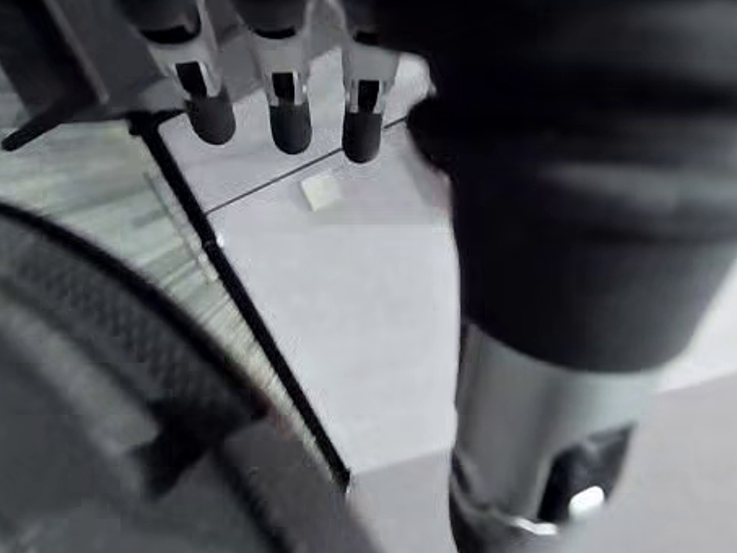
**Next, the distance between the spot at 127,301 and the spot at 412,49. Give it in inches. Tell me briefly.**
Looks like 2.5 inches.

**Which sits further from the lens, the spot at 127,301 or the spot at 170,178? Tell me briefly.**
I think the spot at 170,178.

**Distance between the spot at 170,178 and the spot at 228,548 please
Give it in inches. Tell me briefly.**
It's about 45.6 inches.

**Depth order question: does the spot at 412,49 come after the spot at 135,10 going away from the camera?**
nope

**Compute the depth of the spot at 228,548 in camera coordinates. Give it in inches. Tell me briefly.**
3.1 inches or so.

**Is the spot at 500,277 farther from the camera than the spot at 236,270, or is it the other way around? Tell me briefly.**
The spot at 236,270, I'd say.

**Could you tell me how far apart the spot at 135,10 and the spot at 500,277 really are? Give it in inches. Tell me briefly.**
Best guess: 3.4 inches.

